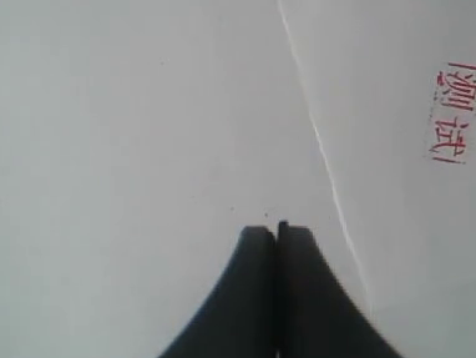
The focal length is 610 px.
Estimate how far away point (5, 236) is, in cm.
24.2
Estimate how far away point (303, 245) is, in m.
0.105
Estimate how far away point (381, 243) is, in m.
0.250
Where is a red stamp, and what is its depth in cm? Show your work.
Location: (459, 82)
Endpoints: (440, 162), (464, 65)
Size in pixels = sqrt((464 - 440)^2 + (162 - 65)^2) = 100 px
True size ≈ 4.0 cm
Distance = focal length * true size / size in pixels = 610 * 4.0 / 100 = 24.4 cm
